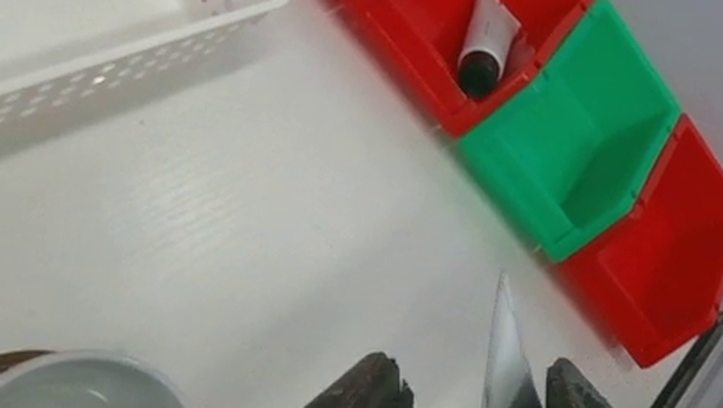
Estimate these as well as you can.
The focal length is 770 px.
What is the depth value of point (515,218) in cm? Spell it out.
fifty-six centimetres
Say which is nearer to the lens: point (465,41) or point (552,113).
point (465,41)
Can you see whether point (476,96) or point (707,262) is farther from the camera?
point (707,262)
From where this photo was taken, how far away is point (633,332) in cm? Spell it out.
fifty-eight centimetres
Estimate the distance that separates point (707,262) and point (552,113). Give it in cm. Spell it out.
nineteen centimetres
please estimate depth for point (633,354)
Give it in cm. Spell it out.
fifty-nine centimetres
